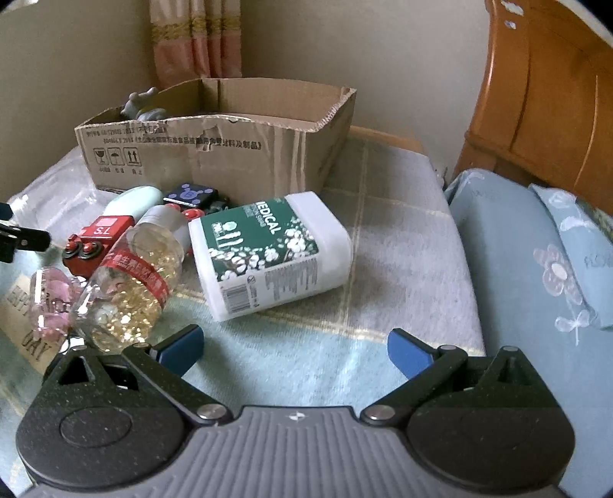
**Question:** Of pixel (370, 109) and the white medical bottle at (268, 256), is the latter farther from the camera? Write 1 for yes and 0 for no.
**Answer:** 0

**Question:** Quick one: depth of pixel (471, 463)? No need to be exact.
**Answer:** 34 mm

**Question:** What's the camera depth reading for pixel (59, 222)? No need to be exact.
**Answer:** 215 mm

**Question:** Need the closer of pixel (89, 255) and pixel (173, 371) to the camera.
**Answer:** pixel (173, 371)

**Question:** distance camera pixel (502, 194)
No need to be exact.
**Answer:** 526 mm

**Question:** What's the camera's distance to pixel (89, 135)? No need to be exact.
**Answer:** 204 mm

